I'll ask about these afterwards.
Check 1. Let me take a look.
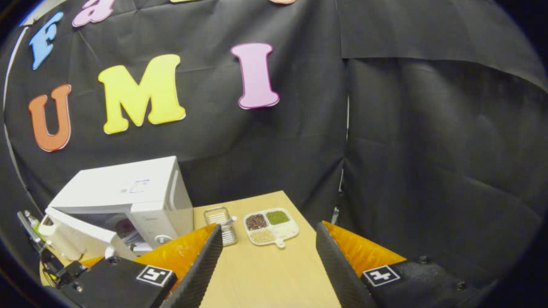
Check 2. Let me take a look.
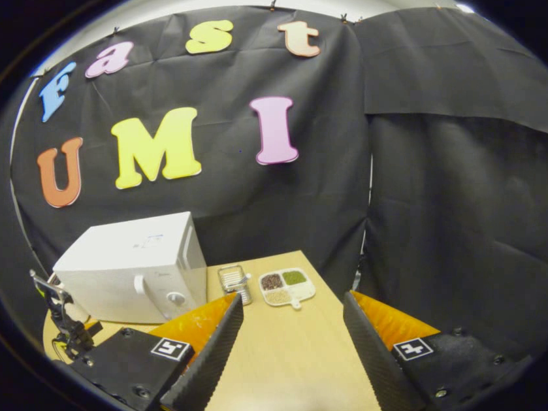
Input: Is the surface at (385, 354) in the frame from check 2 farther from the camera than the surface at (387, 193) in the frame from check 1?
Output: no
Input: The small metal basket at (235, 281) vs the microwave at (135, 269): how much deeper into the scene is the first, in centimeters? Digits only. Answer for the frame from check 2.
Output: 24.9
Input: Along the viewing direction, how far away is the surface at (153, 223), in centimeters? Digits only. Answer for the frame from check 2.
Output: 58.8
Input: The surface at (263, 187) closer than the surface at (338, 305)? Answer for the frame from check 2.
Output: no
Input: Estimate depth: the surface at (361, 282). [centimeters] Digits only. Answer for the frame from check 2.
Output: 116.1
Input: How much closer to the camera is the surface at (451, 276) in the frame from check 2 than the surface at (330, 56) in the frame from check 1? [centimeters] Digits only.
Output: 29.1
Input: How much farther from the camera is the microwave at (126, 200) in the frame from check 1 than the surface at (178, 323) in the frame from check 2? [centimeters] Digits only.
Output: 24.9
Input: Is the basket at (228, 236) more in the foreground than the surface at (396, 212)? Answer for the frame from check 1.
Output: yes
